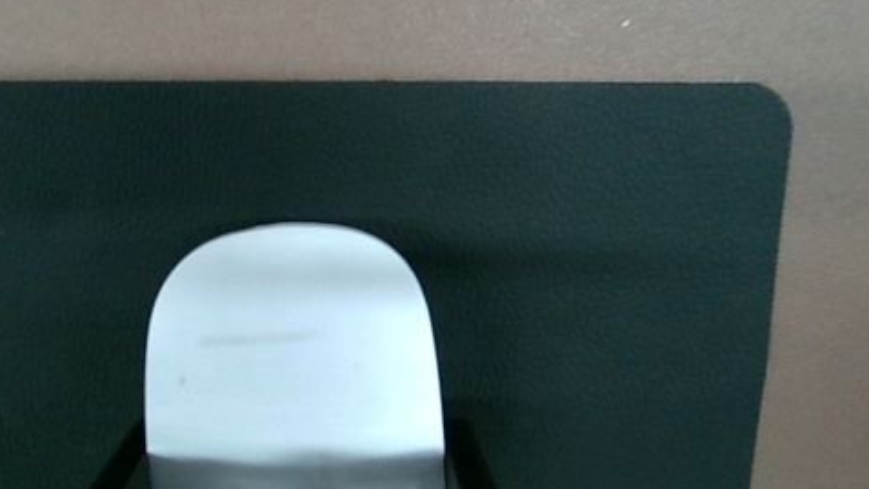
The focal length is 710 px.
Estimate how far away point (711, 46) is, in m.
0.150
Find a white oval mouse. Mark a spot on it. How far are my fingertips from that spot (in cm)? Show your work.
Where the fingertips would meet: at (305, 450), depth ≈ 16.4 cm
White oval mouse: at (297, 422), depth ≈ 14.3 cm
Ahead = object depth − fingertip depth = 14.3 − 16.4 = -2.1 cm
Right of the fingertips ≈ 0.0 cm
Down from the fingertips ≈ -1.4 cm
Distance = √(ahead² + right² + down²) = √((-2.1)² + 0.0² + (-1.4)²) = 2.5 cm
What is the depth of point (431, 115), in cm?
15.2
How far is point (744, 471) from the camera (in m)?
0.168
